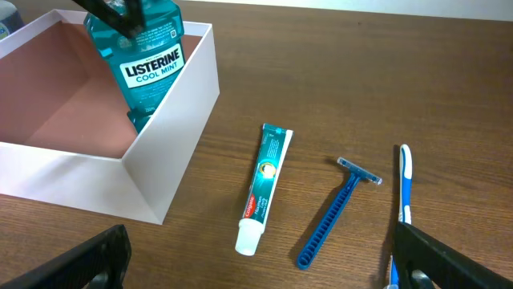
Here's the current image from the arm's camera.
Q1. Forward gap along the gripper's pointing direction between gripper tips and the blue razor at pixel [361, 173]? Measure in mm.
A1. about 146 mm

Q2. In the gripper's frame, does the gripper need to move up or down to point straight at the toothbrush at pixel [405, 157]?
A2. down

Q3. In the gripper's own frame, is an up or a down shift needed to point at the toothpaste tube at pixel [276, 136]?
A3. down

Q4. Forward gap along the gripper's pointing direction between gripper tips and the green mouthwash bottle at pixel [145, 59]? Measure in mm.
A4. about 160 mm

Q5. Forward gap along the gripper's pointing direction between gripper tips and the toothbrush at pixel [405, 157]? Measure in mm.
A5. about 165 mm

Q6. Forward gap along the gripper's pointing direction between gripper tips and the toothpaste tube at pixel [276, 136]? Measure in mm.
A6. about 188 mm

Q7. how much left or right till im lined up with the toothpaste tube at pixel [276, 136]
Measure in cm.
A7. right: 2.3 cm

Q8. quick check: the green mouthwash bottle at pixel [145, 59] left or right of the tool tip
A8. left

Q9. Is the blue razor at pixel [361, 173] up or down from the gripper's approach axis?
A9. down

